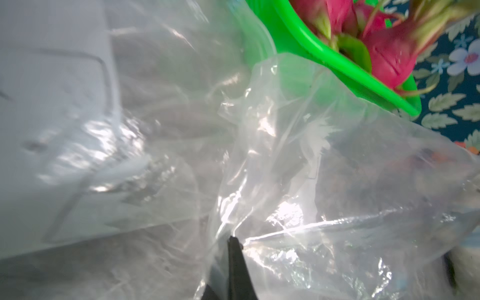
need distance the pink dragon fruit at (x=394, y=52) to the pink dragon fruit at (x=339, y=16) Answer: 3.8 in.
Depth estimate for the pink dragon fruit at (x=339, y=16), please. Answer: 10.5 in.
